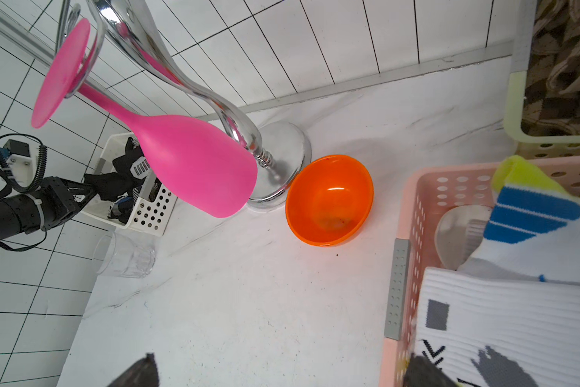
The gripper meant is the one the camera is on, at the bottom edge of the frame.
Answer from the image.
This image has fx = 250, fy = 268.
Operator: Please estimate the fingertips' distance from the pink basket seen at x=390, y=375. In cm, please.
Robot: The pink basket seen at x=390, y=375 is located 14.8 cm from the end effector's fingertips.
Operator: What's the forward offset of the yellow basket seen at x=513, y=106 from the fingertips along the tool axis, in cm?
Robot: In the pointing direction, the distance still to close between the jaws and the yellow basket seen at x=513, y=106 is 17.0 cm.
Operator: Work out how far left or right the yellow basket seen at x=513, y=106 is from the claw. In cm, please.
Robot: The horizontal offset in the image from the tool tip to the yellow basket seen at x=513, y=106 is 19.3 cm right.
